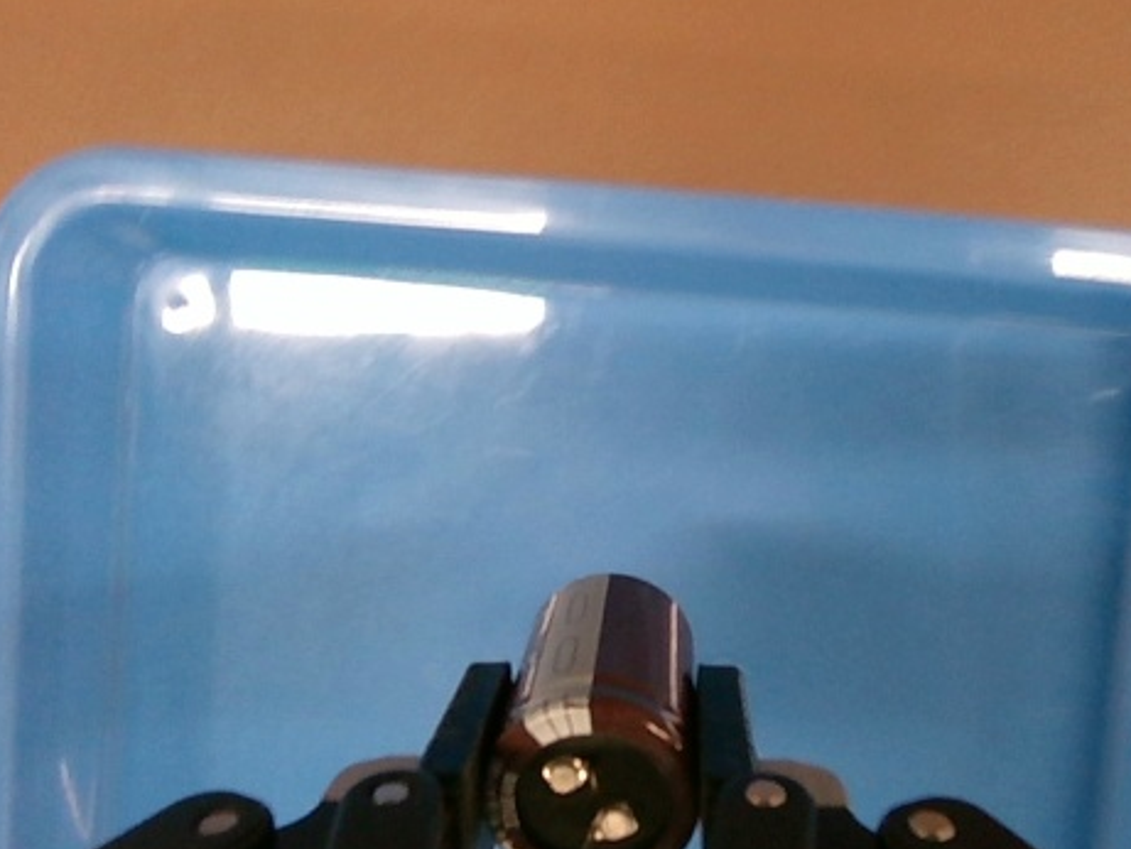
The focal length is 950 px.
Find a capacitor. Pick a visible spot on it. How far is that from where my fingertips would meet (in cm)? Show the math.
Where the fingertips would meet: pixel (600, 755), depth ~ 16.4 cm
Capacitor: pixel (597, 729), depth ~ 12.7 cm
Forward = object depth - fingertip depth = 12.7 - 16.4 = -3.7 cm
Right of the fingertips ~ 0.2 cm
Down from the fingertips ~ -1.8 cm
Straight-line distance = sqrt(forward**2 + right**2 + down**2) = sqrt((-3.7)**2 + 0.2**2 + (-1.8)**2) = 4.1 cm
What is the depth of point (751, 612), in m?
0.271
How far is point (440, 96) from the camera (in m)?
0.262
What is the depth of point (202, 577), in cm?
26.9
